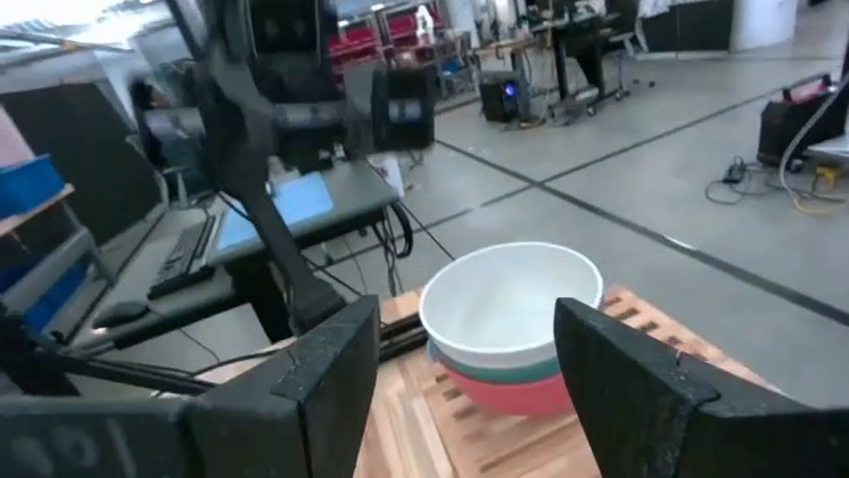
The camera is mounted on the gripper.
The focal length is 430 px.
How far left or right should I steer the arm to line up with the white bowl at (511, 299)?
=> Right 6.7 centimetres
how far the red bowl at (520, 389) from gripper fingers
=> 23.9 centimetres
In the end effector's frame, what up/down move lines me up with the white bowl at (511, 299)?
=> Down 14.5 centimetres
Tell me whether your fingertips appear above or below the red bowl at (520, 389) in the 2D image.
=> Above
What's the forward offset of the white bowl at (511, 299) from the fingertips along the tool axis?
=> 28.1 centimetres
